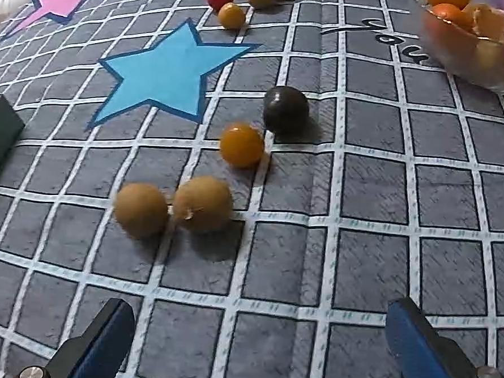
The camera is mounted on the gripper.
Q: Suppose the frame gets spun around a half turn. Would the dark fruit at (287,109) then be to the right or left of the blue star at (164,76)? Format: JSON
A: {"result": "left"}
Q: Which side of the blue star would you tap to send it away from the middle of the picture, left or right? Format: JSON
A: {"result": "right"}
